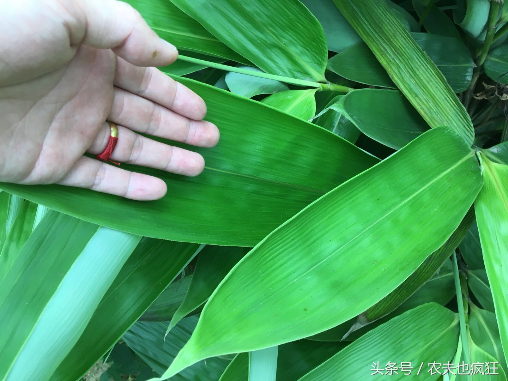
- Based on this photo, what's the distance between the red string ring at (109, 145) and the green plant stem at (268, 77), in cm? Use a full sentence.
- Measured in 3D, the distance from the red string ring at (109, 145) to the green plant stem at (268, 77) is 12.4 cm.
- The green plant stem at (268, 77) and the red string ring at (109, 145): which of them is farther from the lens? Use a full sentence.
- In this photo, of the green plant stem at (268, 77) and the red string ring at (109, 145), the more distant one is the green plant stem.
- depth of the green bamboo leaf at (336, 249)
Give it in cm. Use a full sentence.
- The camera sees the green bamboo leaf at (336, 249) at a depth of 22.3 cm.
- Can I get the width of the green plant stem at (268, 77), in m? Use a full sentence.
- To fit around the green plant stem at (268, 77), the fingers should spread 0.003 m.
